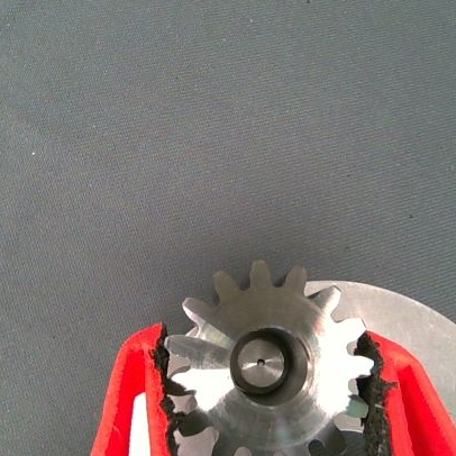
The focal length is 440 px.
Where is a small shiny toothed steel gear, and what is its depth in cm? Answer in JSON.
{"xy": [273, 371], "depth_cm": 8.6}
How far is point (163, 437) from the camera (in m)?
0.07
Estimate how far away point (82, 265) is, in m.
0.13
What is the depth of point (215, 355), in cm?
8.4
